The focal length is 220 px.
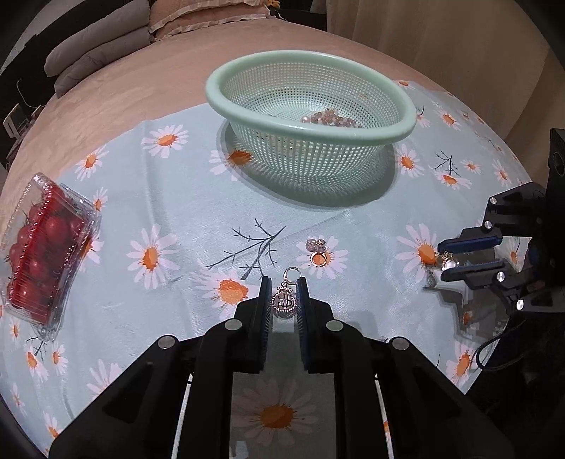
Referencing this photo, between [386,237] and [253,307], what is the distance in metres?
0.140

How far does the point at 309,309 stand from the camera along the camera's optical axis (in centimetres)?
8.9

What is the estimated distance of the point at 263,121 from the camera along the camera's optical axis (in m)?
0.128

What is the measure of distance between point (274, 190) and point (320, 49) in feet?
1.705

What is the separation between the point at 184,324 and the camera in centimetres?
13.5

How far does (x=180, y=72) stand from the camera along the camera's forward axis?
332mm

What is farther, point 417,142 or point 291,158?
point 417,142

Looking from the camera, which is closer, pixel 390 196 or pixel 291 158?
pixel 291 158

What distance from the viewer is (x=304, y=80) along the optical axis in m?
0.250

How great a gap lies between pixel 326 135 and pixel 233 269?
114 millimetres

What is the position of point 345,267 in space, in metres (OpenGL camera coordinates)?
(0.051, -0.030, -0.167)

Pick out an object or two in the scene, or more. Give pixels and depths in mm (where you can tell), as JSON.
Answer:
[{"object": "dollar-sign pendant", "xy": [283, 302], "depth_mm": 145}, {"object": "daisy cloth", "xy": [176, 197], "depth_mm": 182}, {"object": "ring", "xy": [318, 258]}, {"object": "green basket", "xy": [405, 127], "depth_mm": 137}]

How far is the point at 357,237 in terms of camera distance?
0.591 ft

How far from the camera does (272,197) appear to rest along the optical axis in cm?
19.3

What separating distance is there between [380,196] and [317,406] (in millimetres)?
197

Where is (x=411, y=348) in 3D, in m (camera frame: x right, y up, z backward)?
(0.047, -0.043, -0.060)

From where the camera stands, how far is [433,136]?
0.263 metres

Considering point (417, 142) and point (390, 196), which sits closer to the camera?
point (390, 196)
